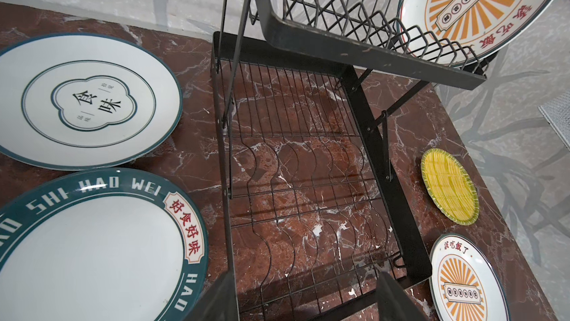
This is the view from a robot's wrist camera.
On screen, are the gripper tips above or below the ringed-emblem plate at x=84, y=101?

below

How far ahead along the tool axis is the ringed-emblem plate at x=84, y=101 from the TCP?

roughly 23.3 centimetres

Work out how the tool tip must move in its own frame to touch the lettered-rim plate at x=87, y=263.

22.9 centimetres left, 10.7 centimetres down, 9.8 centimetres forward

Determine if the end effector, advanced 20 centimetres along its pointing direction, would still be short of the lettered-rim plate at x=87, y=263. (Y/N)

N

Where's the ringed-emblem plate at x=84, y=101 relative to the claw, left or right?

left

